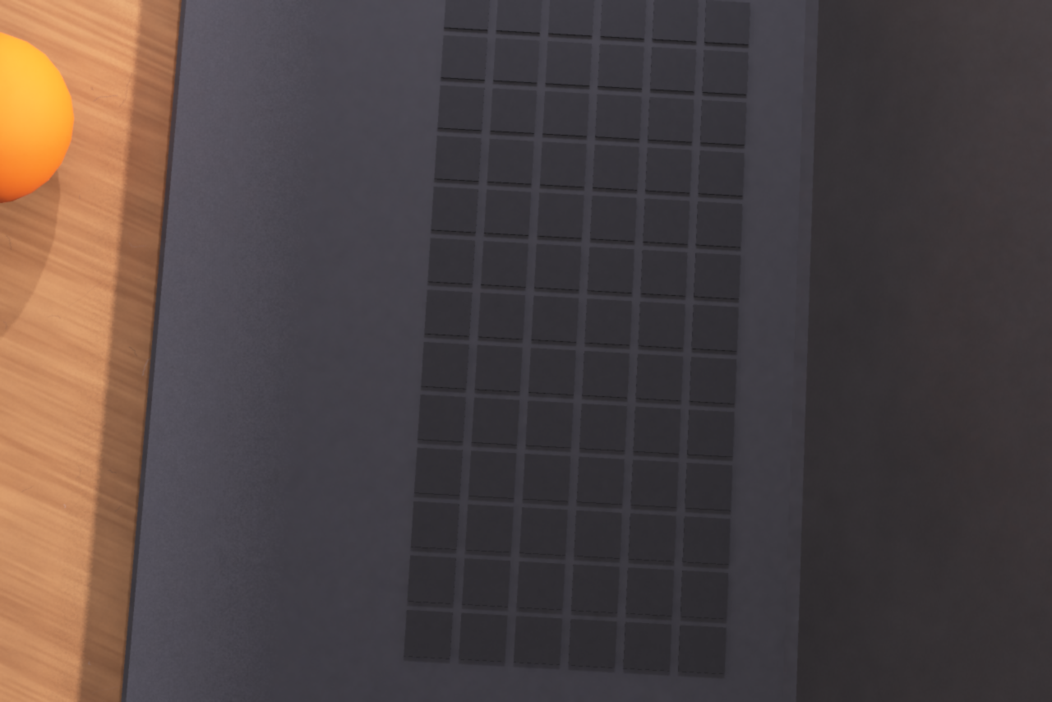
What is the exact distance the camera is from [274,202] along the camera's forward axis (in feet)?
2.90

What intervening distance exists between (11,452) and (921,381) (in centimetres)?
32.2

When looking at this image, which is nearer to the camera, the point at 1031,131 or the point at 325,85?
the point at 1031,131

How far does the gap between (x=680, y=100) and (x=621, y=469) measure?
5.39 inches

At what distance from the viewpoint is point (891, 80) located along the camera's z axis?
2.758ft

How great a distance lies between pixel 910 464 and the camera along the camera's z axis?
799mm

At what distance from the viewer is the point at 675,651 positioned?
85.3 cm

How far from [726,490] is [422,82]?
18.4 centimetres

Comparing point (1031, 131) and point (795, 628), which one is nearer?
point (1031, 131)

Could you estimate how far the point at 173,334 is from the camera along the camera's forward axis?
0.87 m

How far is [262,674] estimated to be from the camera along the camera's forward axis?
2.786ft

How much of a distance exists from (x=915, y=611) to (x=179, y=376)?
27.1cm

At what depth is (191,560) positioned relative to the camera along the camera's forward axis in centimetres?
85.7

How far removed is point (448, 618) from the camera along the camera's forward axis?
85.3 centimetres

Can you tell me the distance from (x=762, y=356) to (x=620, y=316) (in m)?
0.05

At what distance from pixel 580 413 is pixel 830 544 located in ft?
0.33

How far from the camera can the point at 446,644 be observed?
0.85 meters

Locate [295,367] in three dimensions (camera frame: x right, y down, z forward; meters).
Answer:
(-0.082, 0.006, 0.871)

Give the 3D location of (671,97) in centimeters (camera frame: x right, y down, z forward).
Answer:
(5.3, -9.2, 89.2)

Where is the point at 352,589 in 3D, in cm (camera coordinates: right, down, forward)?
(-6.0, 8.3, 85.5)

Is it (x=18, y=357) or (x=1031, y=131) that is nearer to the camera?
(x=1031, y=131)
